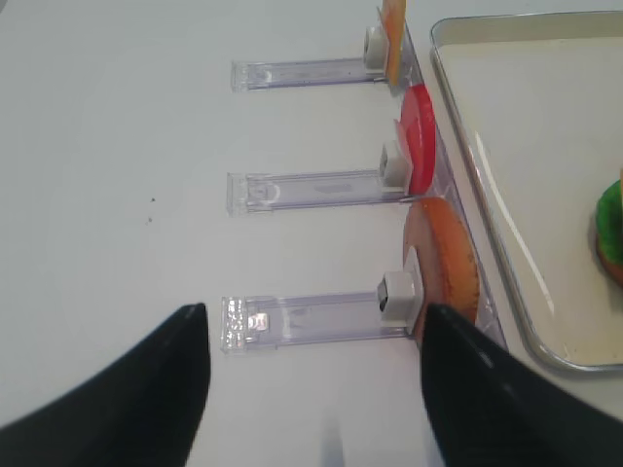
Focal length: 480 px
Prompt: Give the depth of the spot at pixel (159,293) relative to the camera.
Response: Close to 0.357m.

Prompt: For this image, determine the depth of the spot at pixel (54,210).
Response: Somewhere near 0.409m.

Prompt: Is the spot at pixel (26,42) further back in the scene than the spot at pixel (155,176)? Write 1 for yes and 0 for no.
Response: 1

Prompt: Of the spot at pixel (321,415) and the spot at pixel (286,189), which sits deeper in the scene?
Response: The spot at pixel (286,189).

Prompt: What is the depth value of the spot at pixel (328,267)?
Response: It's 0.360m away.

Prompt: How far is the spot at pixel (328,267) located from the spot at pixel (155,176)?
Response: Around 0.179m.

